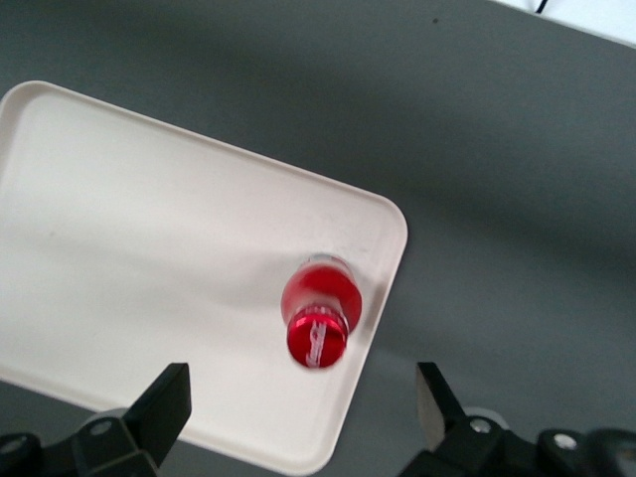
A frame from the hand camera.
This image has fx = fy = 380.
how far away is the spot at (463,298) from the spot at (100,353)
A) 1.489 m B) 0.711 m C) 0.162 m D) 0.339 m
D) 0.339 m
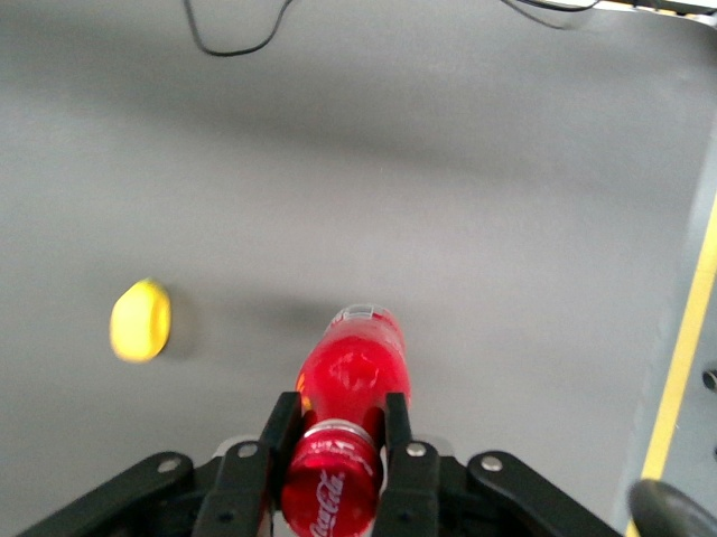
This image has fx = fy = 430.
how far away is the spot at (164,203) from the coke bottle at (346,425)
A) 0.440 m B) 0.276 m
A) 0.440 m
